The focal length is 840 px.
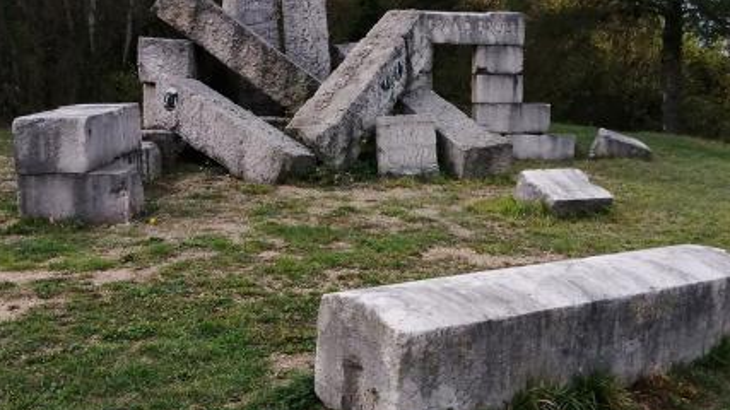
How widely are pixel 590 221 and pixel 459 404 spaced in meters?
4.44

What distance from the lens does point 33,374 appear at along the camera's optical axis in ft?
12.9

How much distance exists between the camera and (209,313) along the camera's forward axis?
472 centimetres

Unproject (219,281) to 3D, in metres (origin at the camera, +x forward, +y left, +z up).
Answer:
(5.29, 0.91, -0.48)

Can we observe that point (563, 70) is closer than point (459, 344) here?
No

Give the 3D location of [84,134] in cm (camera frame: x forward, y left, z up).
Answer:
(665, 223, 56)

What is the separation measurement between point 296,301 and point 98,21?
12.4 m

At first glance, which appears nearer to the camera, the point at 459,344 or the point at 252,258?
the point at 459,344

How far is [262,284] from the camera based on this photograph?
5266mm

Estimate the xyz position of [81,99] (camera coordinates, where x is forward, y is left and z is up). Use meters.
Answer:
(15.18, 5.15, 1.91)

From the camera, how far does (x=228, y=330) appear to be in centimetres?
444

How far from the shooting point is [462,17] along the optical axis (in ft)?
36.7

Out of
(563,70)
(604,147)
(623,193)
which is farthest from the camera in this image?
(563,70)

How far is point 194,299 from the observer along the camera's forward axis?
16.3 ft

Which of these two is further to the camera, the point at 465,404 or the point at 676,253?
the point at 676,253

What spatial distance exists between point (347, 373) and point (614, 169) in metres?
8.34

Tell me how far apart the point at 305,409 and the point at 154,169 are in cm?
584

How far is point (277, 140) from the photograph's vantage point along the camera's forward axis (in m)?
8.69

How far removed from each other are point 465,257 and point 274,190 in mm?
2825

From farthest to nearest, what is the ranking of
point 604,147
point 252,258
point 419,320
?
point 604,147, point 252,258, point 419,320

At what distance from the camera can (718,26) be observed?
17.6 m

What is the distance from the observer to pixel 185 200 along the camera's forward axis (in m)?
7.86

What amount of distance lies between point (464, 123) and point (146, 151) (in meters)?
3.82
